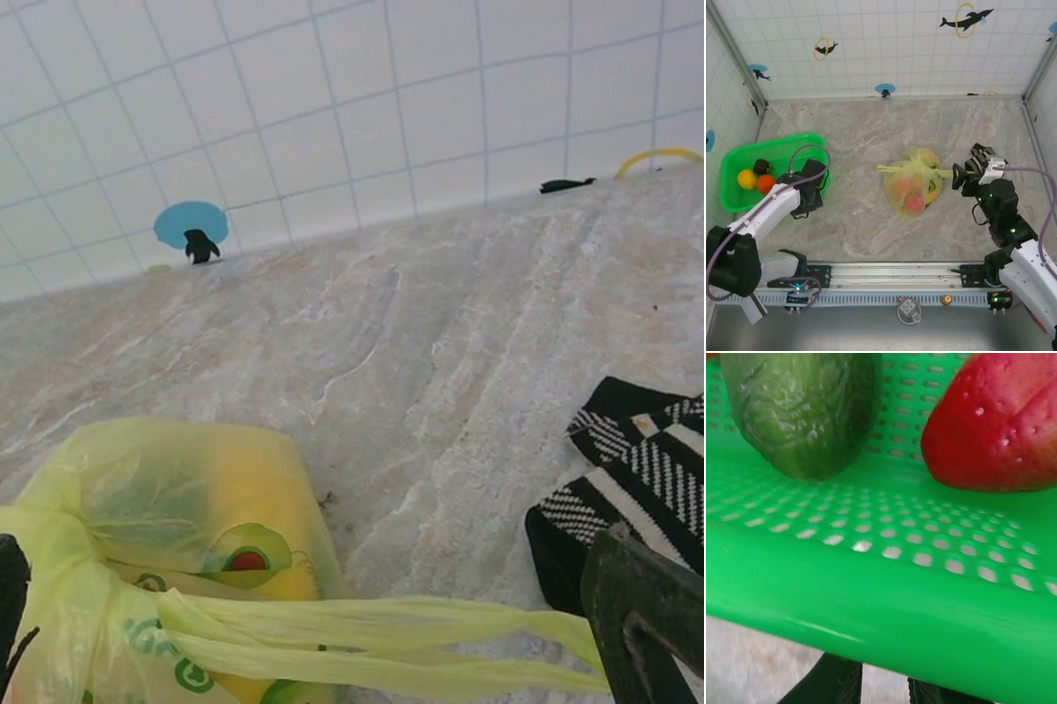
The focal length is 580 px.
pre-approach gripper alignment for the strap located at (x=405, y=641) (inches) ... 1.3 to the right and 3.7 down
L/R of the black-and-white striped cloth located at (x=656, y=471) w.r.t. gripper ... right
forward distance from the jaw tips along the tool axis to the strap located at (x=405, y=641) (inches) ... 2.3
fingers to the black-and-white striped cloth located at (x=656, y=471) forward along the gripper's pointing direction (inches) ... 6.2
